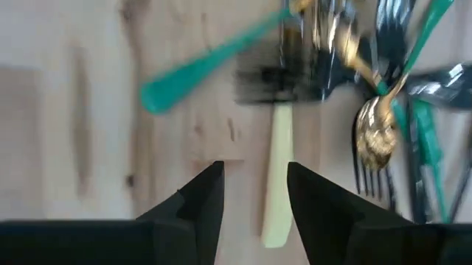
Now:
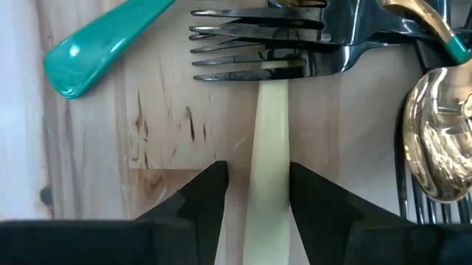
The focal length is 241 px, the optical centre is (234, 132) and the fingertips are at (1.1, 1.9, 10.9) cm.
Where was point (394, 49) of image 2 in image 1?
[351, 89]
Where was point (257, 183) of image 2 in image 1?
[273, 171]
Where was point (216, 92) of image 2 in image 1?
[247, 109]
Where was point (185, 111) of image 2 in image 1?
[228, 121]
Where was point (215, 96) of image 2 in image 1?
[247, 111]
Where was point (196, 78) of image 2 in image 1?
[235, 100]
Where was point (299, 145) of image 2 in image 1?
[296, 143]
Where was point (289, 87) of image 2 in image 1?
[292, 108]
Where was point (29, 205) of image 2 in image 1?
[119, 187]
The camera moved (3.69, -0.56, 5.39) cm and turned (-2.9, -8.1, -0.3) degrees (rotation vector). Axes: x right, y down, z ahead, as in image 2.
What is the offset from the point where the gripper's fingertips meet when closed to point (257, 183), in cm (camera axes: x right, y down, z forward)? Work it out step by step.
Same point in image 1: (273, 171)
Lens distortion: small
Without the rotation = (273, 171) rotated by (2.9, 8.1, 0.3) degrees = (308, 160)
Parallax in x = 308 - 257 = 51 px
Pixels from centre = 308 - 234 = 74 px
Depth = (focal length * move right - pixels from centre * move ahead) / parallax = (241 * 3.69 - 74 * 5.39) / 51 = (889.29 - 398.86) / 51 = 490.43 / 51 = 9.6 cm
Right of the camera = (x - centre x) * depth / focal length = (257 - 234) * 9.6 / 241 = 0.9 cm
Down from the camera = (y - centre y) * depth / focal length = (183 - 132) * 9.6 / 241 = 2.0 cm
Offset = (right, down, depth) - fingertips = (0.9, 2.0, 9.6) - (1.1, 1.9, 10.9) = (-0.2, 0.1, -1.3) cm
Would the fingertips close on that exact spot? yes
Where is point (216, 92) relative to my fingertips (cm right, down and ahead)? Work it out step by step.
Same point in image 1: (247, 109)
Lens distortion: small
Without the rotation = (247, 109) rotated by (2.9, 8.1, 0.3) degrees = (282, 96)
Parallax in x = 282 - 216 = 66 px
Pixels from centre = 282 - 234 = 48 px
Depth = (focal length * move right - pixels from centre * move ahead) / parallax = (241 * 3.69 - 48 * 5.39) / 66 = (889.29 - 258.72) / 66 = 630.57 / 66 = 9.6 cm
Right of the camera = (x - centre x) * depth / focal length = (216 - 234) * 9.6 / 241 = -0.7 cm
Down from the camera = (y - centre y) * depth / focal length = (92 - 132) * 9.6 / 241 = -1.6 cm
Offset = (right, down, depth) - fingertips = (-0.7, -1.6, 9.6) - (1.1, 1.9, 10.9) = (-1.8, -3.5, -1.3) cm
Would the fingertips close on that exact spot? no
